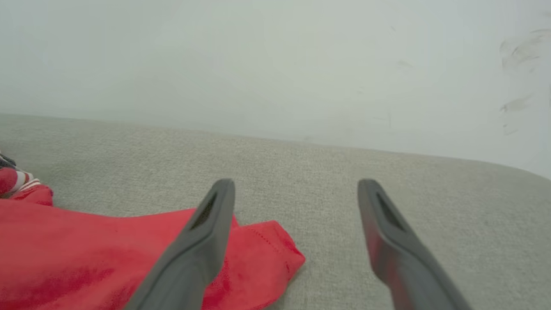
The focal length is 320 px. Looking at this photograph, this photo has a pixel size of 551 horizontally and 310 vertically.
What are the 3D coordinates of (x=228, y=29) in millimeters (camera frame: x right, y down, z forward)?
(-76, -206, 522)

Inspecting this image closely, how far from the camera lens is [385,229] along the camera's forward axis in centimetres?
8.1

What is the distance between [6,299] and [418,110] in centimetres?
56.5

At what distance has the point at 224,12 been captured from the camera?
1.676 feet

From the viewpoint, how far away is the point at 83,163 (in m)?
0.31

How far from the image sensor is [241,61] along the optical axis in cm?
54.3

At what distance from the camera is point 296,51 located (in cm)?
52.3

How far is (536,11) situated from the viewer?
0.44 meters

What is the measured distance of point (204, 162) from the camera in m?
0.33

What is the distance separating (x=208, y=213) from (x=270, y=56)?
0.47 metres

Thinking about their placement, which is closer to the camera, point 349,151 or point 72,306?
point 72,306

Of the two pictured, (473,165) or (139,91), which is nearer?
(473,165)

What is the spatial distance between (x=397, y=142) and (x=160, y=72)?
448 millimetres

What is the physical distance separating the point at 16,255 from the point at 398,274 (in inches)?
7.24

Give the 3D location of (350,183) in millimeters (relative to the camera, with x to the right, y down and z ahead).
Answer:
(75, 28, 307)

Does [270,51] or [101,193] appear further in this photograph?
[270,51]

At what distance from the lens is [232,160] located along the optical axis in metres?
0.34
